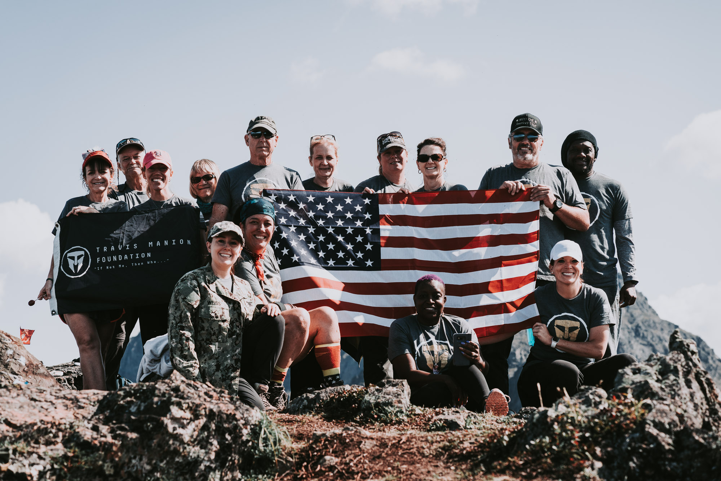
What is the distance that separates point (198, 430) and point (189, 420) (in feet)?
0.31

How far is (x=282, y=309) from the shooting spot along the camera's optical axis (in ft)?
22.6

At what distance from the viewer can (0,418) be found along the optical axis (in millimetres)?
4113

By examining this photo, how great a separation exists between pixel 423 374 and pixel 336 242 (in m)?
2.68

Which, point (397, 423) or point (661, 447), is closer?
point (661, 447)

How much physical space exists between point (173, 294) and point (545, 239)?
5.06m

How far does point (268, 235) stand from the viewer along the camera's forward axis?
6977mm

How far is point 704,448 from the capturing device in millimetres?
3533

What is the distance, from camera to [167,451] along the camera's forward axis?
12.7ft

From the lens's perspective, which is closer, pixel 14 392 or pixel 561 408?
pixel 561 408

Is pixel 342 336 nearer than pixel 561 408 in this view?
No

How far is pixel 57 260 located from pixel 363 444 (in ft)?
16.8

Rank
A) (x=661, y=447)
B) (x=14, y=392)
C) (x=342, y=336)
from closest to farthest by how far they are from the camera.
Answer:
(x=661, y=447)
(x=14, y=392)
(x=342, y=336)

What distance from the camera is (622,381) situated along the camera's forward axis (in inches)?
169

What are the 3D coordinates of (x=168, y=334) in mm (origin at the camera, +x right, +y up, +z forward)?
(-1777, -874, 5719)

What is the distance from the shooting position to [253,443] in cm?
423

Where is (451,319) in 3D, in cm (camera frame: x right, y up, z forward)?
(103, -90, 704)

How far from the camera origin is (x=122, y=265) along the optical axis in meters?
7.61

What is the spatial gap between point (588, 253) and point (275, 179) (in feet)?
14.0

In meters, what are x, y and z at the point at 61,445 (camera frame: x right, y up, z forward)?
(-1.85, -1.27, 3.81)

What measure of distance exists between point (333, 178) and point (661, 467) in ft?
20.1

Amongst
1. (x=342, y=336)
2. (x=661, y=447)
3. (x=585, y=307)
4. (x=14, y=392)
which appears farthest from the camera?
(x=342, y=336)

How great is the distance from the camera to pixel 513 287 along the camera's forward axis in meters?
8.48
